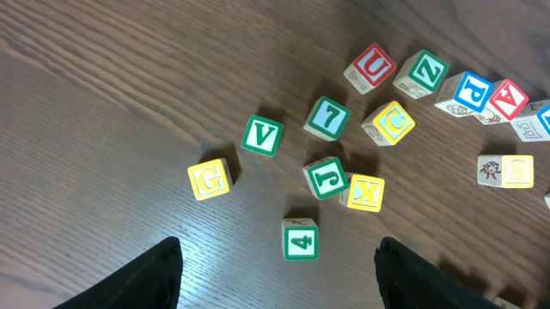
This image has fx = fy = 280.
Along the gripper's pointing direction, the yellow cube seen at (209, 172) lies ahead of the fingertips by 13.8cm.
The side of the gripper that the yellow cube seen at (209, 172) is on is the left.
